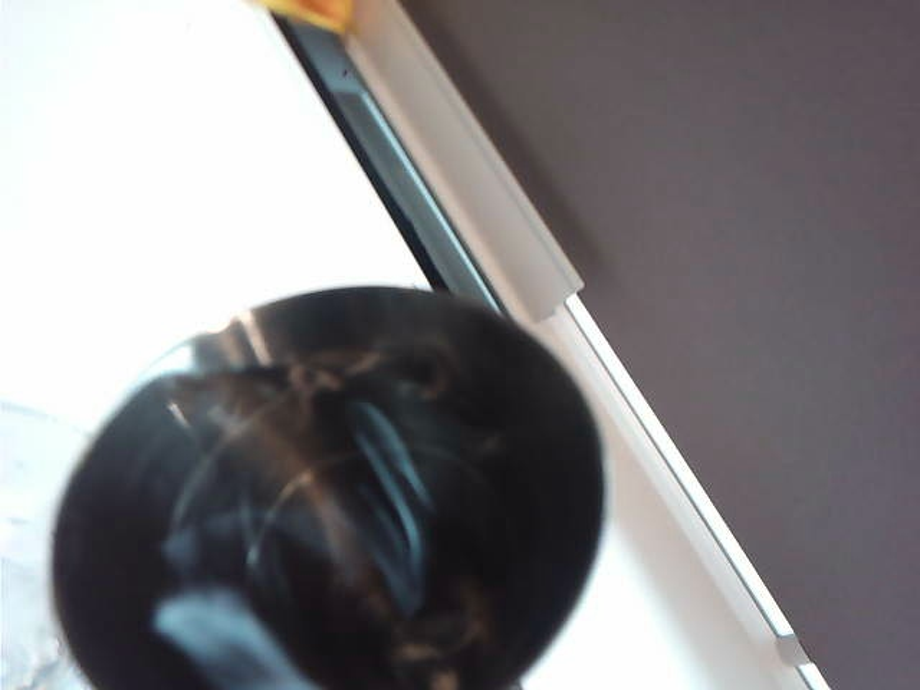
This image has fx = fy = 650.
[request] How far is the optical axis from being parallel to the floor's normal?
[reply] About 48°
